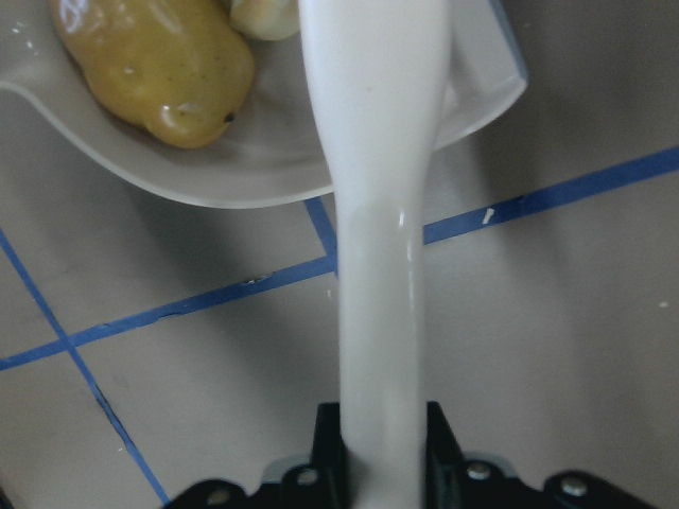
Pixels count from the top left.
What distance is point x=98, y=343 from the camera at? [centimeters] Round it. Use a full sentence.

The camera depth at point x=98, y=343 is 36 cm.

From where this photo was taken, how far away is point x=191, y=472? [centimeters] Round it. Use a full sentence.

The distance between the lens and point x=191, y=472 is 39 cm.

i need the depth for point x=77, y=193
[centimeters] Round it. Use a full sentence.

The range from the camera to point x=77, y=193 is 31 cm.

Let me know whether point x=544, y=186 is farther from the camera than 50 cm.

No.

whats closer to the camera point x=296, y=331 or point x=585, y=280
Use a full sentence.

In the depth comparison of point x=296, y=331 and point x=585, y=280, the closer one is point x=585, y=280.

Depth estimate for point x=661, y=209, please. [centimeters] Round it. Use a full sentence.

From the viewpoint of this photo, point x=661, y=209 is 21 cm away.

